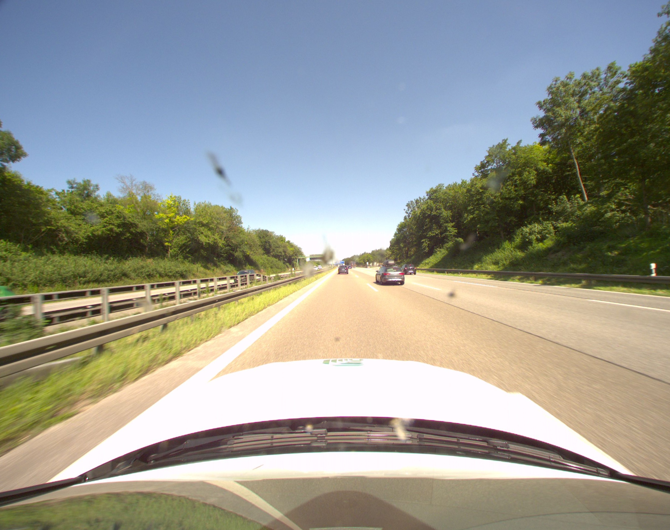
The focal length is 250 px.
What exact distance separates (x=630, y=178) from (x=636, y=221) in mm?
3354

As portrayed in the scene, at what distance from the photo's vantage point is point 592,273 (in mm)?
17058

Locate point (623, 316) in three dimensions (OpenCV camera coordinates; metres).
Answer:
(7.50, 1.37, 6.62)

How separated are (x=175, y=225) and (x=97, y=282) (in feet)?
85.2

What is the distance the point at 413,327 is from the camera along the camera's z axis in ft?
19.6

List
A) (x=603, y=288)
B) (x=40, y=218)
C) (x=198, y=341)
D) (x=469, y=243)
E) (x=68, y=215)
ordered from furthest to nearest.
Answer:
(x=469, y=243), (x=68, y=215), (x=40, y=218), (x=603, y=288), (x=198, y=341)

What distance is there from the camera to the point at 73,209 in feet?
97.5

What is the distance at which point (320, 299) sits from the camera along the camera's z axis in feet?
36.9

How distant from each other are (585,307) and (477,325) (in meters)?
4.93

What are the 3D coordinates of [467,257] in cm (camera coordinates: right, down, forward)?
(1899, -90, 3712)

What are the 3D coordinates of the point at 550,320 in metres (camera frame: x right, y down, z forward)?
(5.30, 1.41, 6.32)

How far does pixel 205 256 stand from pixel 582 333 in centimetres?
6365

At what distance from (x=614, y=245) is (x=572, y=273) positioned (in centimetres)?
360

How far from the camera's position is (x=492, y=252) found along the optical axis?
32.4m

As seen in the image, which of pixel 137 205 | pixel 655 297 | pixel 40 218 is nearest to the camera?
pixel 655 297

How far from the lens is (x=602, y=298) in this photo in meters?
9.83

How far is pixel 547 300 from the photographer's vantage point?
9.53 metres

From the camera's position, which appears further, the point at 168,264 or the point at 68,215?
the point at 168,264

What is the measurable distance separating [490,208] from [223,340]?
120ft

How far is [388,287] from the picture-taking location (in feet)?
54.9

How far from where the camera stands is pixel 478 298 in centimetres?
1048

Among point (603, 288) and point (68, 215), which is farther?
point (68, 215)

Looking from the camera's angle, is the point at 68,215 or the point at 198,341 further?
the point at 68,215
